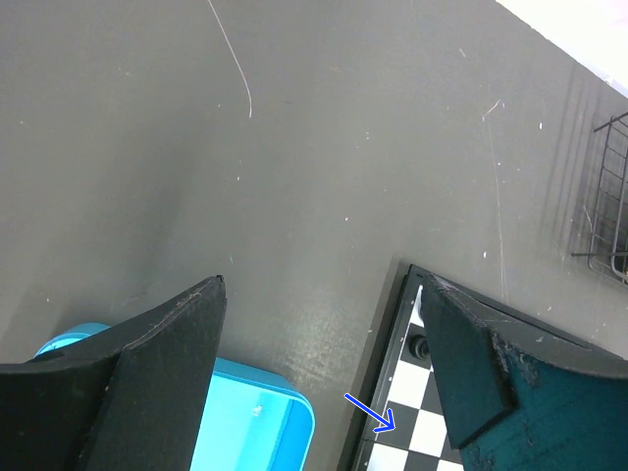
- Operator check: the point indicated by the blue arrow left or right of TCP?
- Right for the point indicated by the blue arrow.
